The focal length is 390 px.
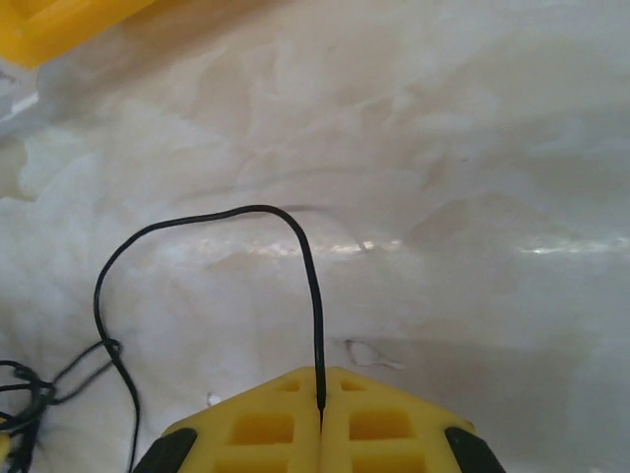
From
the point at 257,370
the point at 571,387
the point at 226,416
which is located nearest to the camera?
the point at 226,416

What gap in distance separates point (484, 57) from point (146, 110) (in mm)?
106

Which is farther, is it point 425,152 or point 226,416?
point 425,152

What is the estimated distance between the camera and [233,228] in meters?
0.121

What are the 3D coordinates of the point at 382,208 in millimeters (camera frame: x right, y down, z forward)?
(18, -9, 107)

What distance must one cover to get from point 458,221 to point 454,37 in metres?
0.048

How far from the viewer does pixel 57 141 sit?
0.470ft

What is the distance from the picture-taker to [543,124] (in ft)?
0.309

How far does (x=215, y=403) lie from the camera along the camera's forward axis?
12.5 centimetres

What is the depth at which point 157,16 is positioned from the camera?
0.420ft

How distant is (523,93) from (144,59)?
0.118 metres

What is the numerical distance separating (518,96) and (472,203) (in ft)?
0.094

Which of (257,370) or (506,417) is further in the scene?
(257,370)

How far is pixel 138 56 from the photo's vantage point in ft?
0.430

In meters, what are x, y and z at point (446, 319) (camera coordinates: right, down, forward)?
(0.035, 0.021, 0.102)

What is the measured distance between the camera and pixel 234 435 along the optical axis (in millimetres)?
67

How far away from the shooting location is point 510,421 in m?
0.098

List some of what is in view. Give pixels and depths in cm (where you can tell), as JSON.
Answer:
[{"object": "small knot", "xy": [40, 394], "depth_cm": 14.7}, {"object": "black strand", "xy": [207, 219]}]
